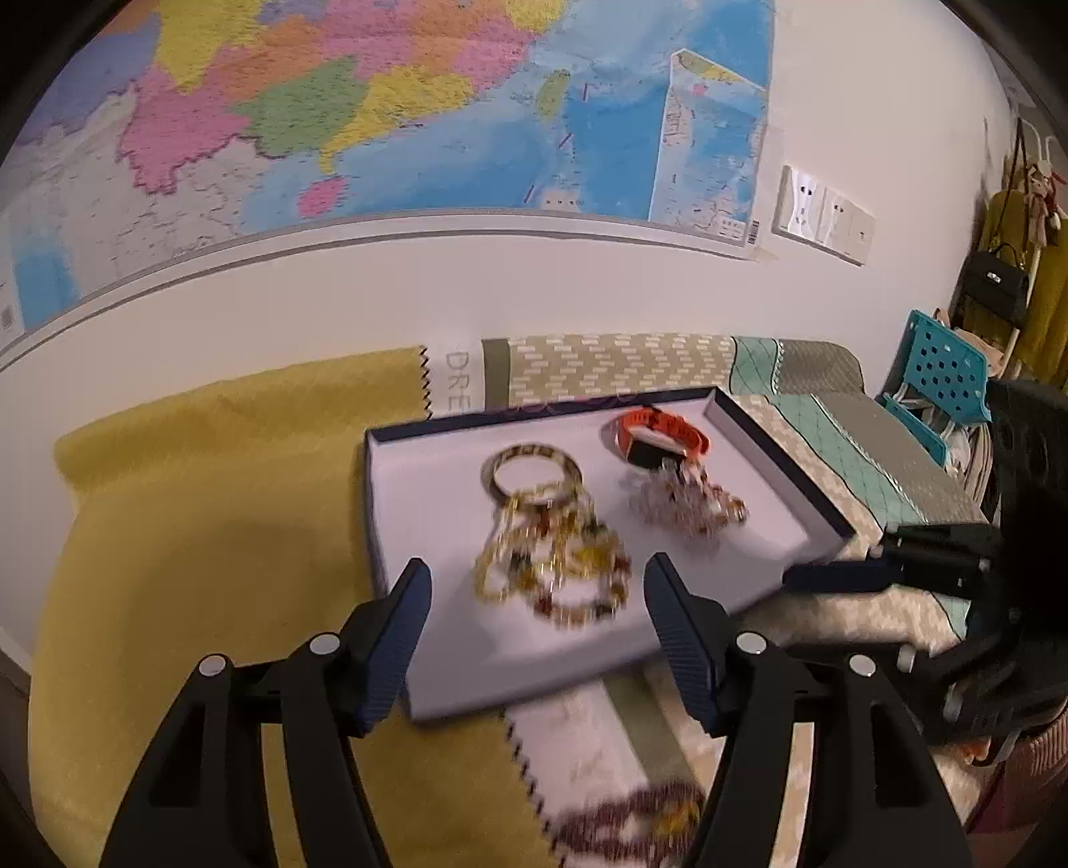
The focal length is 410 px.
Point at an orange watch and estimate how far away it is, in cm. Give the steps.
Position in the image: (643, 453)
Edge pixels: (616, 426), (701, 456)
Apparent size = sqrt((701 - 616)**2 + (456 - 426)**2) = 90 px
Actual size ~ 6.7 cm
Depth = focal length * actual size / apparent size = 410 * 6.7 / 90 = 30.5 cm
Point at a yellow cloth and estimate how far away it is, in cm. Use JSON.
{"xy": [217, 531], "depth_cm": 21.3}
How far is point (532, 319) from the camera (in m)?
0.350
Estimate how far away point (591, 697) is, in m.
0.171
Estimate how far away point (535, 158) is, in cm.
25.6
